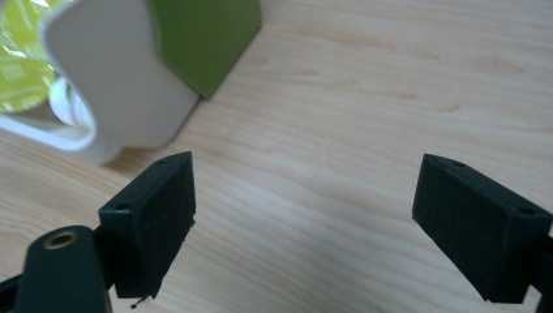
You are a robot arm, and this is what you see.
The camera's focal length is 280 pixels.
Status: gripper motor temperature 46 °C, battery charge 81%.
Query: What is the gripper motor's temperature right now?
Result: 46 °C
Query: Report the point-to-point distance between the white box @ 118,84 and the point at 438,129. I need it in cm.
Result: 21.6 centimeters
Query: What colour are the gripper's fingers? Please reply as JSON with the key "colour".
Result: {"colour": "black"}
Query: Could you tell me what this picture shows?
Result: Two dark gripper fingers are held open above a pale wood-grain surface, with a whitish container holding some items and a green object beside it at the upper left.
